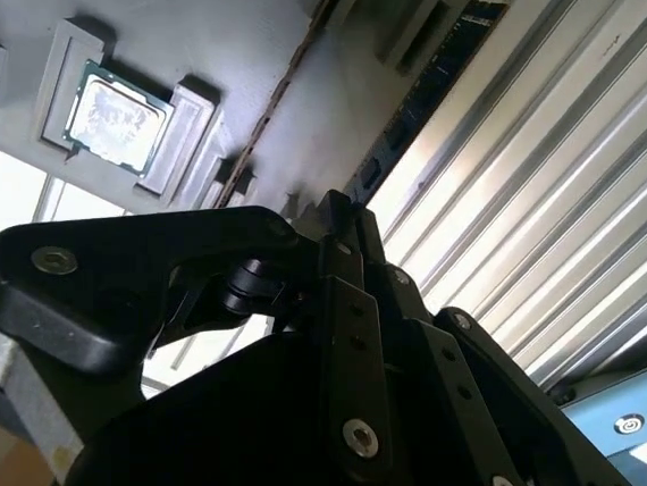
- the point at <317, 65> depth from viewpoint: 187 millimetres
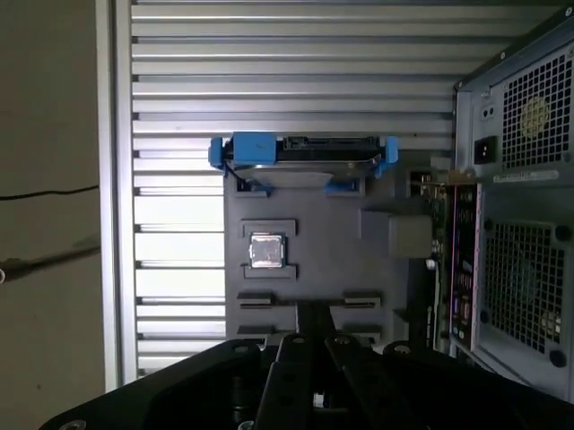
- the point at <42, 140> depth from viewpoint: 1169 millimetres
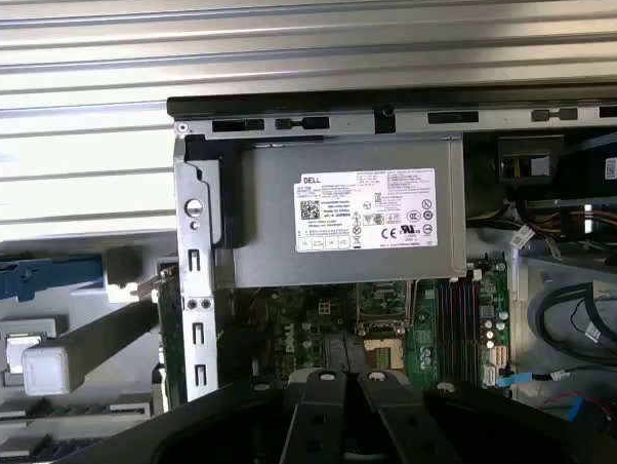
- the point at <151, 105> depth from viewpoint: 376 millimetres
